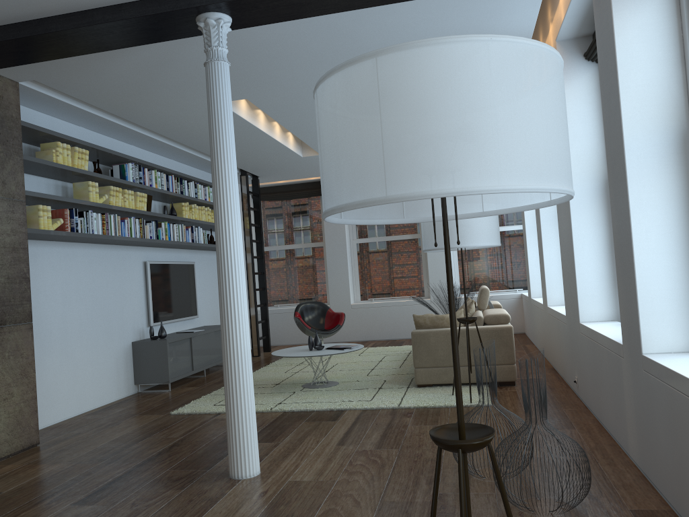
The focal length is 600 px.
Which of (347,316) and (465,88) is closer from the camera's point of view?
(465,88)

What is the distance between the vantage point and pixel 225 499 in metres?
3.33

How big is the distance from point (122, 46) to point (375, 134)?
3372mm

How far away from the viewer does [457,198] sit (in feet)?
6.68

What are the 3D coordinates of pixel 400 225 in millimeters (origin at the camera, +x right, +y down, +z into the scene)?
(1032, -612, 10966)

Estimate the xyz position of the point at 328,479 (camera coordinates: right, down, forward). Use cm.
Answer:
(-10, 131, 353)

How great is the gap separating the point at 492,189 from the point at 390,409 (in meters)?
4.13

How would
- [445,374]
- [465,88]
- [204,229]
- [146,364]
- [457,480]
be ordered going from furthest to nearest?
1. [204,229]
2. [146,364]
3. [445,374]
4. [457,480]
5. [465,88]

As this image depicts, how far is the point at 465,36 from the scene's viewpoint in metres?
1.37

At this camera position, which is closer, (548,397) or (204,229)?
(548,397)

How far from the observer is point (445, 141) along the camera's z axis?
4.48 ft

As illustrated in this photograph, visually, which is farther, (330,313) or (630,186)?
(330,313)

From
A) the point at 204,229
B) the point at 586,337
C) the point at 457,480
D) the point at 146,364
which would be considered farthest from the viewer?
the point at 204,229

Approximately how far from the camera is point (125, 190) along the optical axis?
6.54 m

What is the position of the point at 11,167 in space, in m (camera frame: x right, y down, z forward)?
(-2.68, -0.74, 4.81)

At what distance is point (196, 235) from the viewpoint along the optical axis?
814 centimetres

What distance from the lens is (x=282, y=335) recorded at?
433 inches

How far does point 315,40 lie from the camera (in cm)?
455

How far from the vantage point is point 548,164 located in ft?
4.69

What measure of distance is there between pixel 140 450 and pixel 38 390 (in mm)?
1634

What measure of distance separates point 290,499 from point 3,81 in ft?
13.1

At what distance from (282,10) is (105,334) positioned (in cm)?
428

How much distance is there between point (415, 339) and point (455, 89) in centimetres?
483
